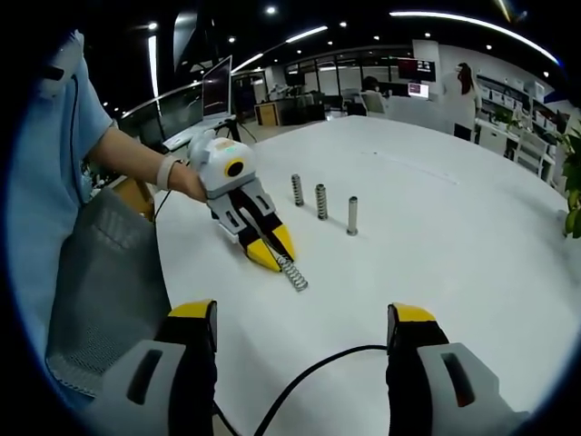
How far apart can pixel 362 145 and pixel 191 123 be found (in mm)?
5726

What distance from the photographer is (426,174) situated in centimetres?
38.0

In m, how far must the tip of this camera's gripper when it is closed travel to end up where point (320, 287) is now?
0.088

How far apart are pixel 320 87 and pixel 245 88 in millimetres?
2198

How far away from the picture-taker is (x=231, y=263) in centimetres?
25.6

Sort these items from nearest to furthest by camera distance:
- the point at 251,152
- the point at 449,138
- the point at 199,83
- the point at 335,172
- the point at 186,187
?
the point at 251,152 < the point at 186,187 < the point at 335,172 < the point at 449,138 < the point at 199,83

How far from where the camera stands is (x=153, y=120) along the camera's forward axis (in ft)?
12.327

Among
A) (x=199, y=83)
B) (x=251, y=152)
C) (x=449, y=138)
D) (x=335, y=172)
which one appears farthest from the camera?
(x=199, y=83)

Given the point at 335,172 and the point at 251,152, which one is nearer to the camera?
the point at 251,152

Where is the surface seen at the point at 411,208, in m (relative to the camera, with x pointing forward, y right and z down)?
(0.292, 0.196, -0.023)

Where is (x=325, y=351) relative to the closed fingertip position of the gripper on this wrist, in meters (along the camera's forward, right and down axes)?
(0.025, 0.021, 0.060)

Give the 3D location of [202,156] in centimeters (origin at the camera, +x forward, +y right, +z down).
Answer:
(20.2, -11.5, -7.9)

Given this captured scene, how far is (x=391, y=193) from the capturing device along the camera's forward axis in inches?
13.13

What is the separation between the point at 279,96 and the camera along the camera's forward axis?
4350 millimetres

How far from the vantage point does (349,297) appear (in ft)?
0.634

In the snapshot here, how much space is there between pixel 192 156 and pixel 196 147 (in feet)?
0.038

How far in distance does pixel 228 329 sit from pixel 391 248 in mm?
226

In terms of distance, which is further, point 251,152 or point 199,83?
point 199,83

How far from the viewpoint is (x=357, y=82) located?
4.037 m

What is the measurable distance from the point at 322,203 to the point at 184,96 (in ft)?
20.108

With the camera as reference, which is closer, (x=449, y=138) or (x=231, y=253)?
(x=231, y=253)

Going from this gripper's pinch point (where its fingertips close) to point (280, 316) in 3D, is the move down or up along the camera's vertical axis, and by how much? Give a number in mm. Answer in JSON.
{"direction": "down", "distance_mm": 39}

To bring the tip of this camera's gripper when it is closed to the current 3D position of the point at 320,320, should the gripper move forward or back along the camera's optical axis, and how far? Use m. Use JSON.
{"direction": "forward", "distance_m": 0.053}

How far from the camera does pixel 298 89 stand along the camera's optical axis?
4321 millimetres

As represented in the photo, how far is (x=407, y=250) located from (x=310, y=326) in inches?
6.27

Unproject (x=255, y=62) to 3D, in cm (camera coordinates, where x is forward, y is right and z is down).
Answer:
(409.6, -126.0, -468.4)

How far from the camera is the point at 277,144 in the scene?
0.690 m
